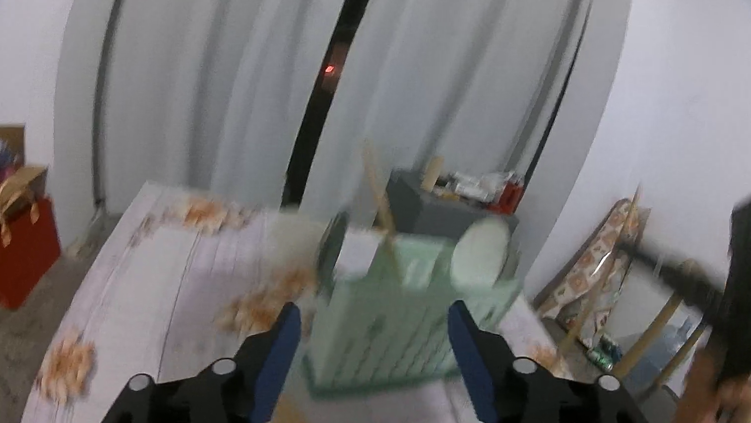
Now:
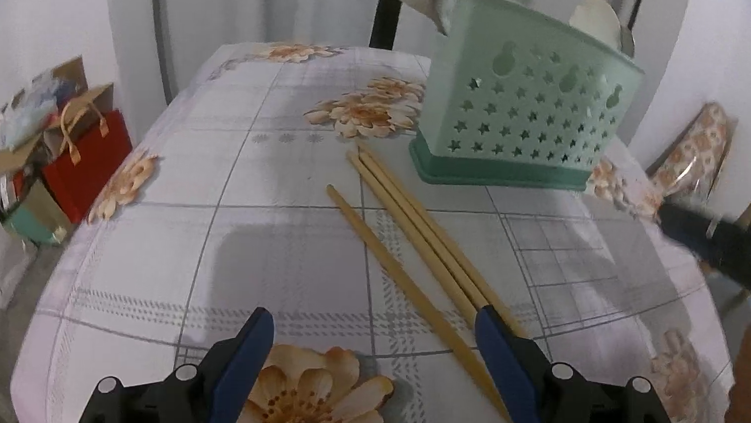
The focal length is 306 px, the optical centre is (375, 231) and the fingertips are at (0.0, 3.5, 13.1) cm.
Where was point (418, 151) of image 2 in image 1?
[309, 369]
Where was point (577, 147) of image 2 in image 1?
[448, 360]
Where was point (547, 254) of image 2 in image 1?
out of view
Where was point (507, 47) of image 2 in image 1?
[379, 318]
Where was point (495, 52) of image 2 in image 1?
[370, 322]
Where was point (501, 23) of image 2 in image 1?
[376, 301]
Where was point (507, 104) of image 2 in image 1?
[380, 351]
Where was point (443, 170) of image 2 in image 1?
[328, 392]
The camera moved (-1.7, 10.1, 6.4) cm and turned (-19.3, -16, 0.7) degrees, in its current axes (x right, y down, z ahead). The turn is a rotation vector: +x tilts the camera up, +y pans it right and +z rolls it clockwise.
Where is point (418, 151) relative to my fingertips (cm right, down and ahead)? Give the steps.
In image 1: (309, 369)
Lens distortion: too large to triangulate
Estimated depth ≈ 24.0 cm
Right of the camera ≈ 3.5 cm
Down from the camera ≈ -6.5 cm
From the fingertips = (right, down, depth) − fingertips = (3.5, -6.5, 24.0) − (0.0, 3.5, 13.1) = (3.5, -10.0, 10.9) cm
Between the fingers? no
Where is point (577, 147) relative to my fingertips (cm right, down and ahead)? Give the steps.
In image 1: (448, 360)
Lens distortion: too large to triangulate
Estimated depth ≈ 22.0 cm
Right of the camera ≈ 17.9 cm
Down from the camera ≈ -7.5 cm
From the fingertips = (right, down, depth) − fingertips = (17.9, -7.5, 22.0) − (0.0, 3.5, 13.1) = (17.9, -11.0, 8.9) cm
Between the fingers? no
